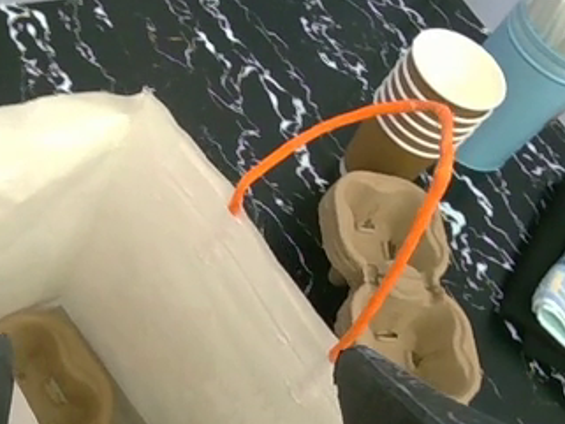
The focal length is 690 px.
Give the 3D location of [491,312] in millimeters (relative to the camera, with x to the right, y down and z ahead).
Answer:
(200, 98, 688)

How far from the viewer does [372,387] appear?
127 millimetres

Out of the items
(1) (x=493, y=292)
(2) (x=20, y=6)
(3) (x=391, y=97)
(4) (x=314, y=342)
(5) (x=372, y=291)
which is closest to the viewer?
(4) (x=314, y=342)

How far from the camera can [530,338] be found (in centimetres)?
67.9

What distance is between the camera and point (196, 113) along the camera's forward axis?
2.201 feet

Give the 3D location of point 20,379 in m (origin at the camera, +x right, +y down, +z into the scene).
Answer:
(-0.178, 0.114, 0.442)

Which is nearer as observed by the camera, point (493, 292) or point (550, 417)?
point (550, 417)

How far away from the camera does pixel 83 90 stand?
2.066 feet

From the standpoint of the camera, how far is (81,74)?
2.094 ft

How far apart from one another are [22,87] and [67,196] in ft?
1.02

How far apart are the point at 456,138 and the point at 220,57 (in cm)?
25.9

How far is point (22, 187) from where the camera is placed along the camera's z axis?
11.81 inches

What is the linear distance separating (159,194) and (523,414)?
1.511 feet

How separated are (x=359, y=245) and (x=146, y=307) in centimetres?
29.6

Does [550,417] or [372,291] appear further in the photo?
[550,417]

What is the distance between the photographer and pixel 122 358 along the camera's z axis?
41.7 cm

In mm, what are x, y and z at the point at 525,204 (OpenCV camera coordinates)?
(263, -6, 798)

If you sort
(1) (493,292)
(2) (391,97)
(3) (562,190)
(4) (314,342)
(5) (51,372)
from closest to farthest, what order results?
(4) (314,342), (5) (51,372), (2) (391,97), (1) (493,292), (3) (562,190)

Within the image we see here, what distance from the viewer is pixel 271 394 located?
314 millimetres

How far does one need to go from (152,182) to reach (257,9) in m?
0.52

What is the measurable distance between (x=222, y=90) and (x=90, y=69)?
13.4cm

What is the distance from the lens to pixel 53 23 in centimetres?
65.9

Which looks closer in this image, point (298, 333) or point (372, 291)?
point (298, 333)
